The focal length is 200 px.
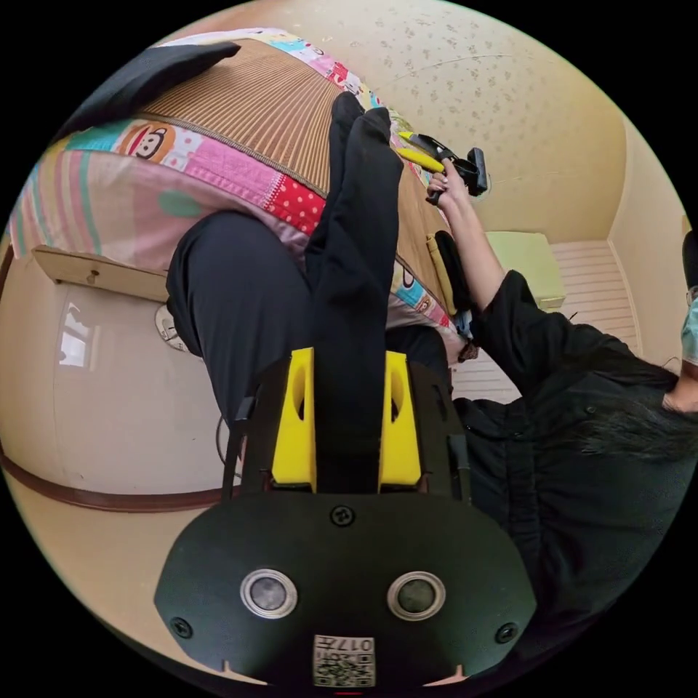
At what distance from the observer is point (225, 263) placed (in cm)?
18.9

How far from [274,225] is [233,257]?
3.67 inches

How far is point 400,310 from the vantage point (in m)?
0.571

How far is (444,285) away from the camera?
660 mm

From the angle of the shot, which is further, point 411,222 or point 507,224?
point 507,224

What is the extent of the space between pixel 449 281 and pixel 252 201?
2.160ft

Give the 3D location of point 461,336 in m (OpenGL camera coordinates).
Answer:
(0.507, 0.089, -0.864)

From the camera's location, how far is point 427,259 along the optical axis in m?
0.611

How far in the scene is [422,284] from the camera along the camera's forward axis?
0.524 meters

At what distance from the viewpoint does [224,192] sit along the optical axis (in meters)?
0.170

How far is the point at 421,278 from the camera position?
52.3cm

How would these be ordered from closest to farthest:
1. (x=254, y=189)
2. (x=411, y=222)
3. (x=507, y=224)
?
(x=254, y=189) < (x=411, y=222) < (x=507, y=224)

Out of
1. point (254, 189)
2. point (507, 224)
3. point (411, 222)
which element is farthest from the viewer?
point (507, 224)

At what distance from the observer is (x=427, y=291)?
55.5cm

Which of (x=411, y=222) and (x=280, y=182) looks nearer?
(x=280, y=182)

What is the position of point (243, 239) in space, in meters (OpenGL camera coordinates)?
(-0.126, 0.136, -0.198)

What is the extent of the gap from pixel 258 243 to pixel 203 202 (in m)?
0.104

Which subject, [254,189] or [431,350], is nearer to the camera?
[254,189]

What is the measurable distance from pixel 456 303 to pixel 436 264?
0.160m

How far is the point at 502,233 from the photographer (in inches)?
68.47

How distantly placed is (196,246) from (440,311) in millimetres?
671

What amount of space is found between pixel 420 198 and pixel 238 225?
0.899m

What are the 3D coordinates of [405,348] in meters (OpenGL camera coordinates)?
(0.177, 0.023, -0.654)
